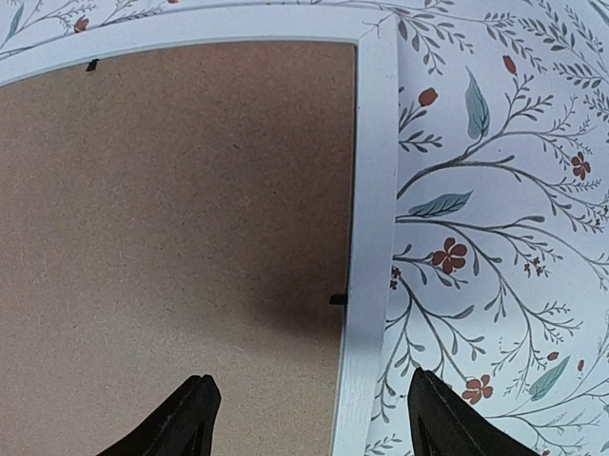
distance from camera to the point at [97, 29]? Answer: 120 millimetres.
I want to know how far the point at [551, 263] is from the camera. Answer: 128 millimetres.
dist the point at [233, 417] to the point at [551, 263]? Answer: 170 millimetres.
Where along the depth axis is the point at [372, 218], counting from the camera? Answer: 120 millimetres.
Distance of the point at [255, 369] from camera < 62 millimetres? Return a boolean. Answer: False
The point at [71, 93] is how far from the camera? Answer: 119 millimetres.
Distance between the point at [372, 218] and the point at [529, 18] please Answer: 138 millimetres.
